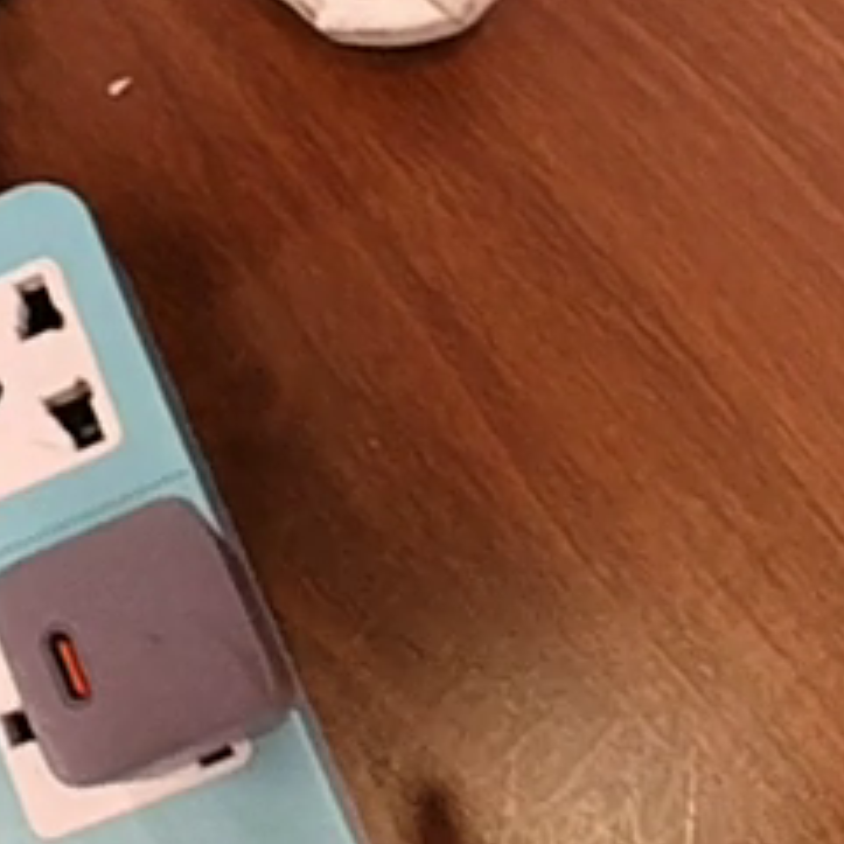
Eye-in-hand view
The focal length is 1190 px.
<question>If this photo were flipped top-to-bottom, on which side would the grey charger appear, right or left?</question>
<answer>left</answer>
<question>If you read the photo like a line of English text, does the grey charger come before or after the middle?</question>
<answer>before</answer>
